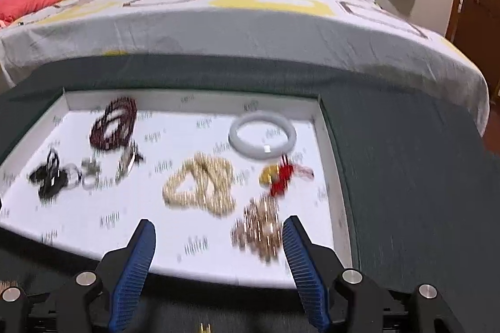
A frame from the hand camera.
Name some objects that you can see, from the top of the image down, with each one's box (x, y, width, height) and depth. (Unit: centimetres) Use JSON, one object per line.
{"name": "dark red bead bracelet", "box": [89, 97, 48, 54], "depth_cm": 32.0}
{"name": "white jade bangle", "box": [229, 111, 68, 49], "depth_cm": 25.5}
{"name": "pearl necklace", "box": [162, 152, 73, 65], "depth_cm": 24.0}

